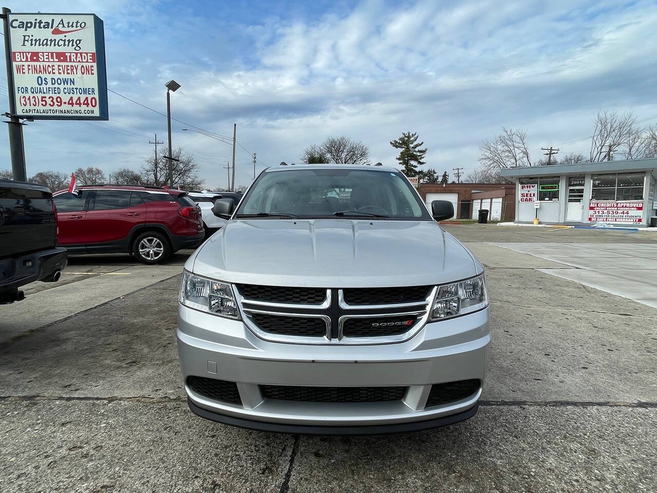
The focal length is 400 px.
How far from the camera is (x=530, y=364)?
3.48 m

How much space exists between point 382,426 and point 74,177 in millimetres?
8395

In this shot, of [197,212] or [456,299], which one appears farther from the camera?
[197,212]

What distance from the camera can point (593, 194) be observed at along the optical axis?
2531 cm

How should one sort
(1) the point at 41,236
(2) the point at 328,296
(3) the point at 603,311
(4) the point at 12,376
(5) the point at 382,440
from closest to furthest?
1. (2) the point at 328,296
2. (5) the point at 382,440
3. (4) the point at 12,376
4. (1) the point at 41,236
5. (3) the point at 603,311

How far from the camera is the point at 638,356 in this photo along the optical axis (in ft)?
12.2

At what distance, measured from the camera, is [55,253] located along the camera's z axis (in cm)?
392

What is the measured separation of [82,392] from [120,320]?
190 centimetres

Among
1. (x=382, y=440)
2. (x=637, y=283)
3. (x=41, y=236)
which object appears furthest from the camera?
(x=637, y=283)

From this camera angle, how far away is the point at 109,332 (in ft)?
14.0

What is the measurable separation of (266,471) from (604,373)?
2904 mm

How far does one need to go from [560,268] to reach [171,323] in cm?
808

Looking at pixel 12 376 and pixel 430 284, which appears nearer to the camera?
pixel 430 284

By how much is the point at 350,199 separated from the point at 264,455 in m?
2.09

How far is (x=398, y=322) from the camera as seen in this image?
1960 millimetres

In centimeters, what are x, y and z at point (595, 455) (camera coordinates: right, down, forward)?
(148, 116, 222)

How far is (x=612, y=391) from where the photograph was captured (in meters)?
3.01

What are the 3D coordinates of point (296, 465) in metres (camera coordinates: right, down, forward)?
(-0.17, 1.16, 2.12)

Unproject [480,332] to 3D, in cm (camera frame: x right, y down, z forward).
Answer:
(78, 44, 206)

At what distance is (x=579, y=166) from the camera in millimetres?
24984

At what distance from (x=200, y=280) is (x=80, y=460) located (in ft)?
3.82

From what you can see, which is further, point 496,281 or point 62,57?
point 62,57

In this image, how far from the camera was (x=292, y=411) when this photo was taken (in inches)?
72.7
